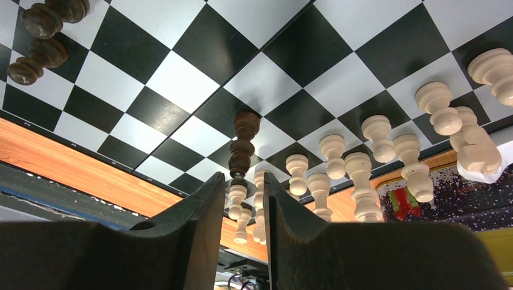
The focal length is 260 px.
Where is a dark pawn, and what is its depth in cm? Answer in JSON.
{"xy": [47, 51], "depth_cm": 12.9}
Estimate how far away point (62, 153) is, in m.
0.242
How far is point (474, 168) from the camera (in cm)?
12.9
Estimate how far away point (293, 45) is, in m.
0.125
